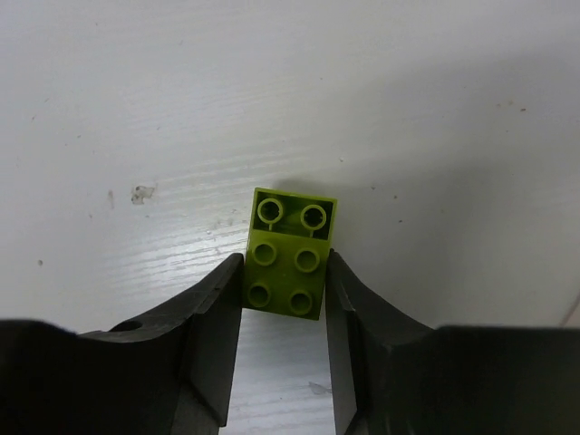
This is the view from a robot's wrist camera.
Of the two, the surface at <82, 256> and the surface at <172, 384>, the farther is the surface at <82, 256>.
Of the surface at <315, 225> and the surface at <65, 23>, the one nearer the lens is the surface at <315, 225>.
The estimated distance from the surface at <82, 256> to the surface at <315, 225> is 113 mm.
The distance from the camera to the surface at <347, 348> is 72 mm.
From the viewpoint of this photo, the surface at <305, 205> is 134 mm away.
